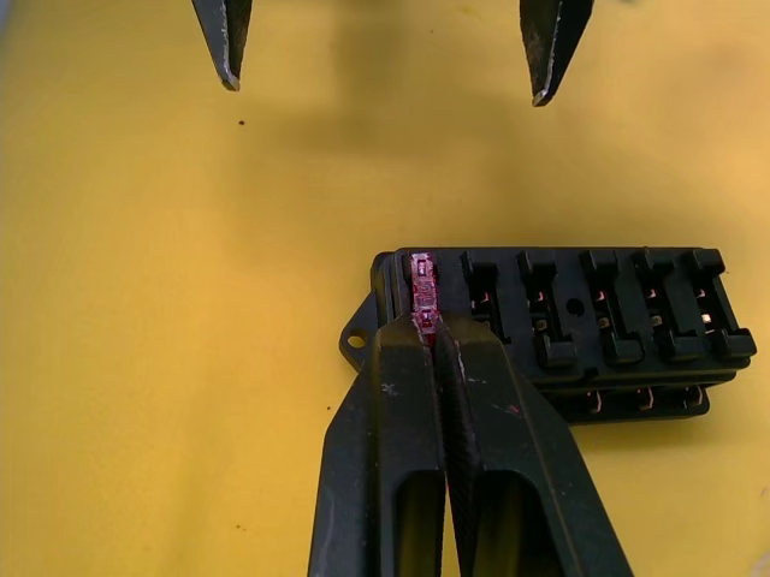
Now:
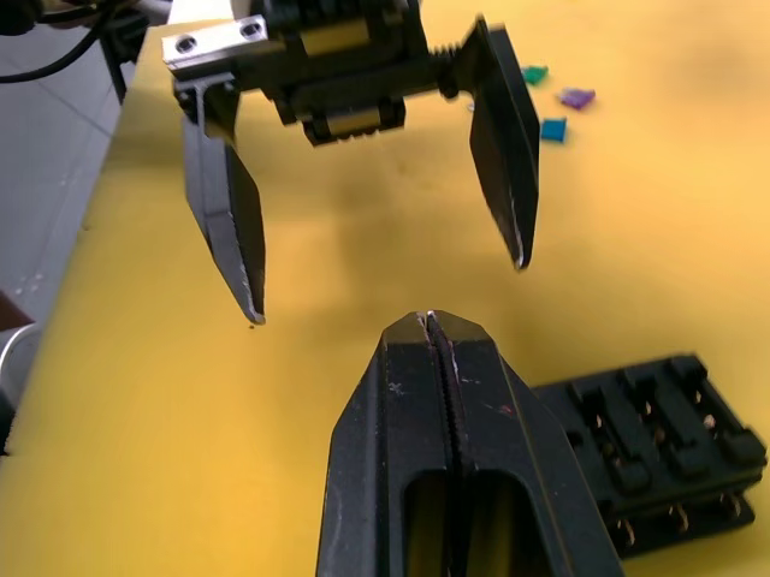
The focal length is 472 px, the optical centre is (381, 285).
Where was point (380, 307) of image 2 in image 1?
[370, 123]
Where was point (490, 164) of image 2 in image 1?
out of view
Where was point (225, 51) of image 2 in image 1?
out of view
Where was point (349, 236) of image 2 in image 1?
[348, 36]
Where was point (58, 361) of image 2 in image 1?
out of view
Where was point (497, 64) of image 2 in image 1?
out of view
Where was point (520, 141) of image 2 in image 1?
out of view
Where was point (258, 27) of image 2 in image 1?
out of view
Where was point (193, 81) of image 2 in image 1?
out of view
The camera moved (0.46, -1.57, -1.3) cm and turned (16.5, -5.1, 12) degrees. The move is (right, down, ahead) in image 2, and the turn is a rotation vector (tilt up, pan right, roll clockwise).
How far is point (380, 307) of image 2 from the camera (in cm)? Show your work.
In image 1: (370, 123)
Lens distortion: small
Corrected for the turn = (370, 123) rotated by (-16.5, 5.1, -12) degrees = (394, 265)
Shift in y = 265 - 307 = -42 px
Pixels from centre = 265 - 285 = -20 px
Depth = (focal length * move down - pixels from centre * move ahead) / shift = (472 * (-1.57) - (-20) * (-1.3)) / (-42) = (-741.04 - 26) / (-42) = -767.04 / (-42) = 18.3 cm
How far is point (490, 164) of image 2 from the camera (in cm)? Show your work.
In image 1: out of view, so can't triangulate
Depth ~ 14.8 cm
